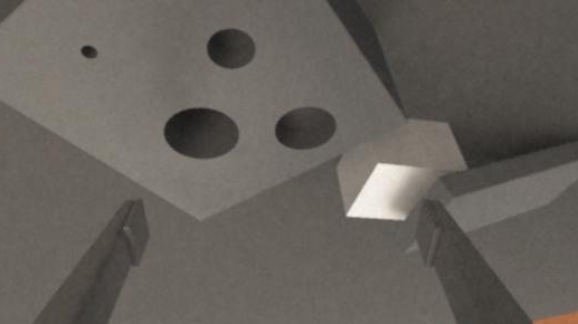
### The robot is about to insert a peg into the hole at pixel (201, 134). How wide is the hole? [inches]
1.0

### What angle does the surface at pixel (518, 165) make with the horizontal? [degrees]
90

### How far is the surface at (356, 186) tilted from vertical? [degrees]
1

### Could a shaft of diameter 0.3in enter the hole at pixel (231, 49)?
Yes

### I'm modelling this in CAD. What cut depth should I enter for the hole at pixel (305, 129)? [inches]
0.4

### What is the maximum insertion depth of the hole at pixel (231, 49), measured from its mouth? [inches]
0.4

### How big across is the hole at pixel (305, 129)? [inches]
0.8

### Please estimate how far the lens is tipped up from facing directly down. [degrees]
50

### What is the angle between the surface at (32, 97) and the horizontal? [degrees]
0

